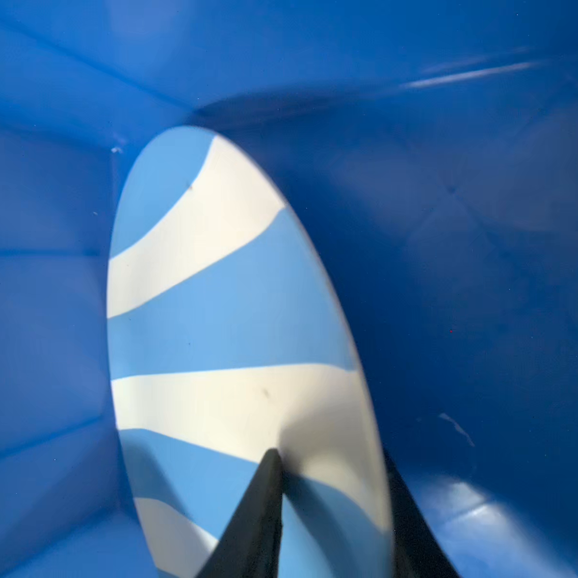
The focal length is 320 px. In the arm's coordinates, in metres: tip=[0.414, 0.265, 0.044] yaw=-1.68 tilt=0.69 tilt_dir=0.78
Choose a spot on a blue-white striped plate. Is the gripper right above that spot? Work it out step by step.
Blue-white striped plate: pixel (236, 376)
Going straight down, the gripper lands at: (322, 466)
Offset right in the picture: about -0.035 m
Offset up in the picture: about 0.019 m
Picture right, in the arm's axes = (cos(yaw), sin(yaw)) = (cos(-1.68), sin(-1.68)) = (-0.109, -0.994)
Picture up, in the arm's axes = (-sin(yaw), cos(yaw)) = (0.994, -0.109)
Move = offset right * picture right + offset up * picture up = -0.035 * (-0.109, -0.994) + 0.019 * (0.994, -0.109) = (0.023, 0.033) m
Target = tip + move = (0.414, 0.265) + (0.023, 0.033) = (0.437, 0.298) m
Distance to move = sqrt(0.023^2 + 0.033^2) = 0.040 m
Lined up (within 0.02 m)? 0.040 >= 0.02, so no
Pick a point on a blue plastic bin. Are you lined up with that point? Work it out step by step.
Blue plastic bin: pixel (538, 167)
Going straight down, the gripper lands at: (322, 466)
Offset right in the picture: about 0.051 m
Offset up in the picture: about 0.077 m
Picture right, in the arm's axes = (cos(yaw), sin(yaw)) = (cos(-1.68), sin(-1.68)) = (-0.109, -0.994)
Picture up, in the arm's axes = (-sin(yaw), cos(yaw)) = (0.994, -0.109)
Move = offset right * picture right + offset up * picture up = 0.051 * (-0.109, -0.994) + 0.077 * (0.994, -0.109) = (0.071, -0.059) m
Target = tip + move = (0.414, 0.265) + (0.071, -0.059) = (0.485, 0.206) m
Distance to move = sqrt(0.071^2 + (-0.059)^2) = 0.092 m
Lined up (within 0.02 m)? 0.092 >= 0.02, so no
